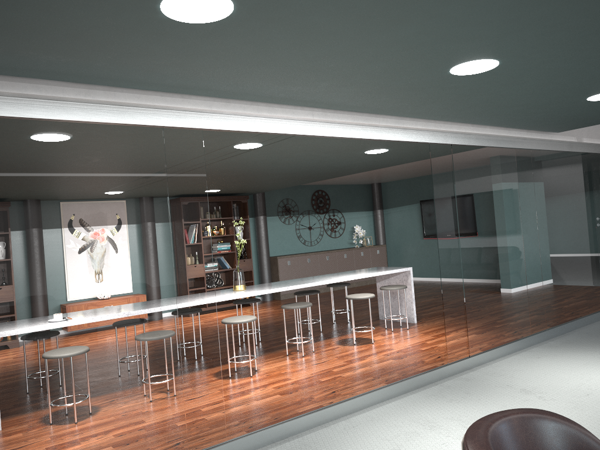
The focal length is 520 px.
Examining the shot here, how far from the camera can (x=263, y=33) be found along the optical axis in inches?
80.0

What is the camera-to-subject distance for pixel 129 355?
264cm

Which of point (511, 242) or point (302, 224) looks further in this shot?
point (302, 224)

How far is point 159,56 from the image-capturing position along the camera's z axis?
2.19m

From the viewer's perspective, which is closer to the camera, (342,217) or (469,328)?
(469,328)

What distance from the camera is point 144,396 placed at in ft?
8.79

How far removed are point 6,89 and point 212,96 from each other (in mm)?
1001

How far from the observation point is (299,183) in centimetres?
832

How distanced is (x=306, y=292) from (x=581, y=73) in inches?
157

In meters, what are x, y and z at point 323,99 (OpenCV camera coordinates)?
(0.14, -0.76, 3.15)

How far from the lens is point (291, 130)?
333 centimetres

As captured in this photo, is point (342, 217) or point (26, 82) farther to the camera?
point (342, 217)

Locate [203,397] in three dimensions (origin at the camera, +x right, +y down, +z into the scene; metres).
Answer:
(-0.54, 0.96, 2.89)

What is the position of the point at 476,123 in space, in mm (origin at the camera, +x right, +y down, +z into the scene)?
(1480, -849, 4367)

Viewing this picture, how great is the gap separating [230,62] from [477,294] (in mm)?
3098

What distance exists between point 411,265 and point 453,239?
7.20 m

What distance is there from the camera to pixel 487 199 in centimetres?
464

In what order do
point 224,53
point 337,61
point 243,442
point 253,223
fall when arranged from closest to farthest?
point 224,53 < point 337,61 < point 243,442 < point 253,223

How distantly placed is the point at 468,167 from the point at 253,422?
2733 mm

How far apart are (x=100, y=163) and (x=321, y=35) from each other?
1290 mm

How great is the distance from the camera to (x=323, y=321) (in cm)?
710

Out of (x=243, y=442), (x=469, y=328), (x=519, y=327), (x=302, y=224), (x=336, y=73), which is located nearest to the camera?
(x=336, y=73)

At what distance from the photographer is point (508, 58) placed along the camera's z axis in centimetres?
262
